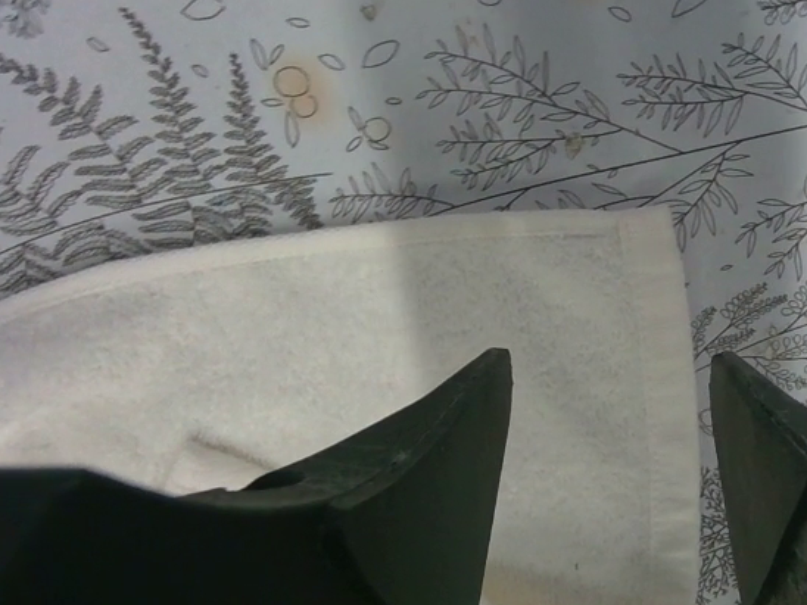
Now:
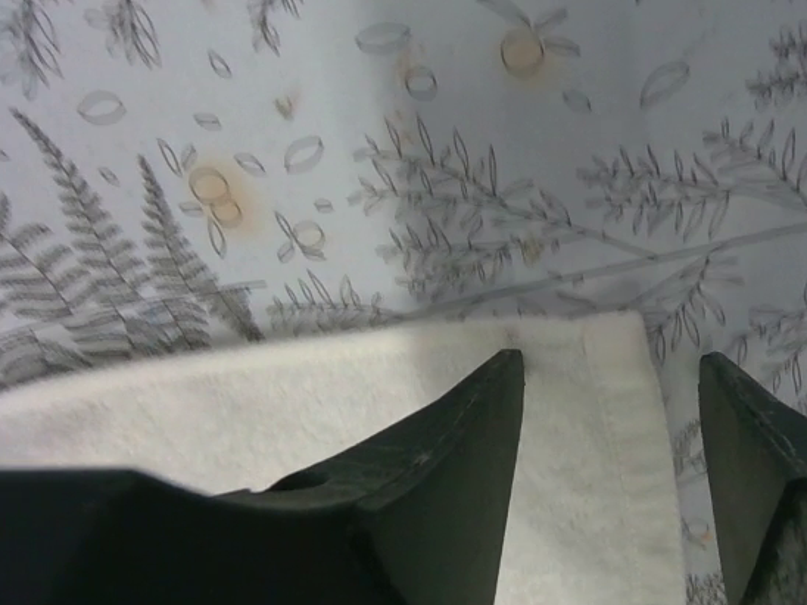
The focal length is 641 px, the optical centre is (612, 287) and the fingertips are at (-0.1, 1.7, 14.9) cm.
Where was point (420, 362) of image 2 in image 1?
[468, 251]
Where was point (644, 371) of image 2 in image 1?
[669, 257]
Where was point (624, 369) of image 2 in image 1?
[652, 255]
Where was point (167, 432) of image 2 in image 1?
[221, 319]
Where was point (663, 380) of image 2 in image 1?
[686, 266]
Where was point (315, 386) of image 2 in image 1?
[370, 274]
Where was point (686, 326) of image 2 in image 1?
[705, 215]
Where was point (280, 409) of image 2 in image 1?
[333, 297]
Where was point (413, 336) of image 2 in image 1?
[463, 226]
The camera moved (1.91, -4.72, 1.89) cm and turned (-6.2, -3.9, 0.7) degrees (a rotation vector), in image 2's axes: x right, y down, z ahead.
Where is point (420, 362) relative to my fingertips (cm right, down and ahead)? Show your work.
Match in image 1: (468, 251)
Lens distortion: small
Corrected for the turn = (468, 251) rotated by (6.2, 3.9, -0.7) degrees = (511, 183)
Shift in y = 183 - 362 = -179 px
Pixels from centre = 183 - 287 = -104 px
Depth = (focal length · move down - pixels from centre · move ahead) / shift = (641 · (-4.72) - (-104) · 1.89) / (-179) = (-3025.52 - (-196.56)) / (-179) = -2828.96 / (-179) = 15.8 cm
Right of the camera = (x - centre x) · depth / focal length = (420 - 612) · 15.8 / 641 = -4.7 cm
Down from the camera = (y - centre y) · depth / focal length = (362 - 287) · 15.8 / 641 = 1.8 cm
Offset = (right, down, depth) - fingertips = (-4.7, 1.8, 15.8) - (-0.1, 1.7, 14.9) = (-4.6, 0.1, 0.9) cm
Would the fingertips close on that exact spot? maybe
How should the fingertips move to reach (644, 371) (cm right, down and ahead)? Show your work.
Match in image 1: (669, 257)
Lens distortion: small
Corrected for the turn = (669, 257) rotated by (6.2, 3.9, -0.7) degrees = (713, 185)
Shift in y = 185 - 371 = -186 px
Pixels from centre = 185 - 287 = -102 px
Depth = (focal length · move down - pixels from centre · move ahead) / shift = (641 · (-4.72) - (-102) · 1.89) / (-186) = (-3025.52 - (-192.78)) / (-186) = -2832.74 / (-186) = 15.2 cm
Right of the camera = (x - centre x) · depth / focal length = (644 - 612) · 15.2 / 641 = 0.8 cm
Down from the camera = (y - centre y) · depth / focal length = (371 - 287) · 15.2 / 641 = 2.0 cm
Offset = (right, down, depth) - fingertips = (0.8, 2.0, 15.2) - (-0.1, 1.7, 14.9) = (0.9, 0.3, 0.3) cm
Would the fingertips close on that exact spot? yes
